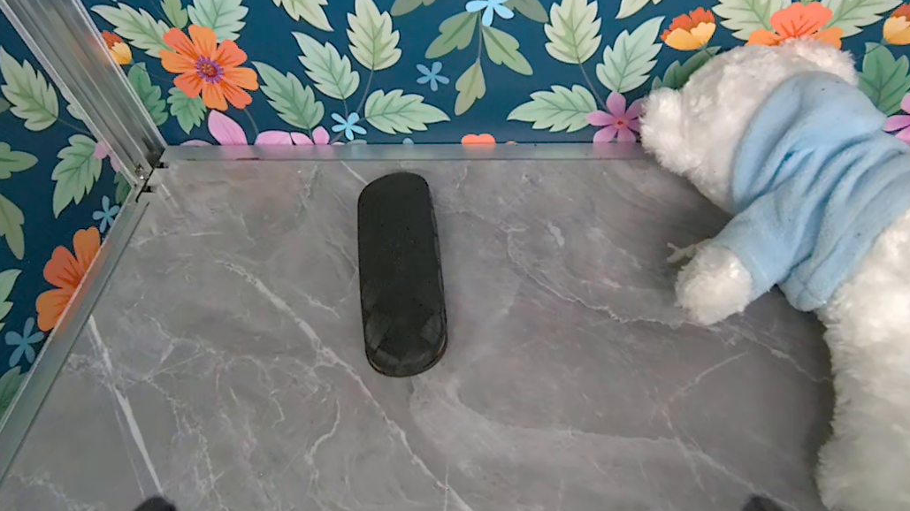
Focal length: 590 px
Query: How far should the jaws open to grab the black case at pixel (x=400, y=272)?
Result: 6.0 centimetres
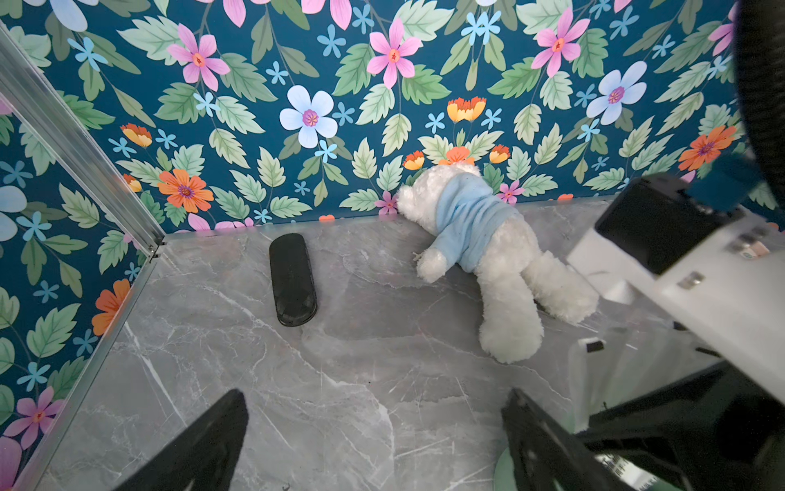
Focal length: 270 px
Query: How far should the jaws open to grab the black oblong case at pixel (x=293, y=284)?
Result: 6.0 centimetres
